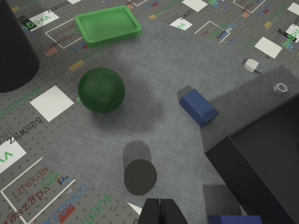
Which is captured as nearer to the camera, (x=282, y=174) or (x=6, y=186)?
(x=6, y=186)

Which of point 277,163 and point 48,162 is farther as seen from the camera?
point 277,163

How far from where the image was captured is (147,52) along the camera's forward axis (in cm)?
31.3

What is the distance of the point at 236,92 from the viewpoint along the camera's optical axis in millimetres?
293

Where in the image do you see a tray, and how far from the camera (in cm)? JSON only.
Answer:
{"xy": [107, 26], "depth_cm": 32.8}

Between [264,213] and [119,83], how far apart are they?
20.1 cm

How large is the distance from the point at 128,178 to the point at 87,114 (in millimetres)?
106

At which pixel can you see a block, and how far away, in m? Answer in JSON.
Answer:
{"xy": [198, 108], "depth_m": 0.251}

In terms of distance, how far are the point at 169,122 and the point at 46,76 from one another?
0.609ft

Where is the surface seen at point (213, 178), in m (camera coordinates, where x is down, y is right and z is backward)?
(0.079, 0.076, -0.228)

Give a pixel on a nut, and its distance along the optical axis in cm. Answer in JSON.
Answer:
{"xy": [280, 89], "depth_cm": 30.5}

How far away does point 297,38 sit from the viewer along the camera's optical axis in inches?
14.71

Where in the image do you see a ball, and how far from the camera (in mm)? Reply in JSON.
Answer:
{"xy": [101, 90], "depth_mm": 208}

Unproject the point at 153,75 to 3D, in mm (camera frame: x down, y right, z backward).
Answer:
(-56, 5, -292)

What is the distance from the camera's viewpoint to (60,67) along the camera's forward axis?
28.1 cm

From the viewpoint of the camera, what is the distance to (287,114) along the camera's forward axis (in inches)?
11.03

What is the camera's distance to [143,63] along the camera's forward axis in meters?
0.301

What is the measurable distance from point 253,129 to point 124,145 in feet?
0.582

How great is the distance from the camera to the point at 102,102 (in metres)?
0.213

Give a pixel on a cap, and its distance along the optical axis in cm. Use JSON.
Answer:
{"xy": [140, 177], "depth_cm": 19.0}

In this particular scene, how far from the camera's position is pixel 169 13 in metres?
0.369

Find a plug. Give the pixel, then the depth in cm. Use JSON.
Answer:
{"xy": [253, 66], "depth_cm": 31.0}

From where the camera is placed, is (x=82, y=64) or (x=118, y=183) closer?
(x=118, y=183)
